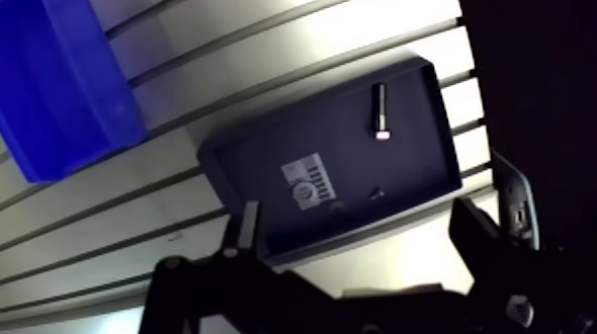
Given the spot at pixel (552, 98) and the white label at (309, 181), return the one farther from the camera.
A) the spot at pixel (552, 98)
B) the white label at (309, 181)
A)
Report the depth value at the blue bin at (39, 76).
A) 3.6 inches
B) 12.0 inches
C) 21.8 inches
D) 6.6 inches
B)
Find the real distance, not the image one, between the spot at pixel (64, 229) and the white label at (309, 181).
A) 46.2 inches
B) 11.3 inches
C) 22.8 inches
B)
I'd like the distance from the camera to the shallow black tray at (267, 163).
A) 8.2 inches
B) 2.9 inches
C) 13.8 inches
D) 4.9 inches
C)
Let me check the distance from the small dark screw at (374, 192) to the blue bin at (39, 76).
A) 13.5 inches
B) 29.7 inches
A)
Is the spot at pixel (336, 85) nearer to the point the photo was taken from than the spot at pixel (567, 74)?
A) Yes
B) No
A)
